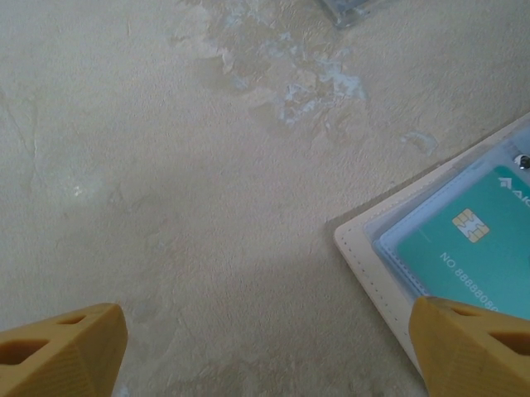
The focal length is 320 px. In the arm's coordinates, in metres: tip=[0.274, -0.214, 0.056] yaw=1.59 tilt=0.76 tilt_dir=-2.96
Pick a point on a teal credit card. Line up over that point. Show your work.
Teal credit card: at (468, 254)
Spot straight below the gripper: (279, 308)
Offset right in the picture ≈ 0.070 m
Offset up in the picture ≈ 0.020 m
Picture right, in the arm's axes = (cos(yaw), sin(yaw)) = (cos(1.59), sin(1.59)) = (-0.019, 1.000)
Picture up, in the arm's axes = (-sin(yaw), cos(yaw)) = (-1.000, -0.019)
Move = offset right × picture right + offset up × picture up = 0.070 × (-0.019, 1.000) + 0.020 × (-1.000, -0.019) = (-0.021, 0.070) m
New position = tip + move = (0.274, -0.214) + (-0.021, 0.070) = (0.253, -0.144) m
Length of the move = √((-0.021)² + 0.070²) = 0.073 m
Lined up before moving (within 0.02 m)? 0.073 ≥ 0.02, so no
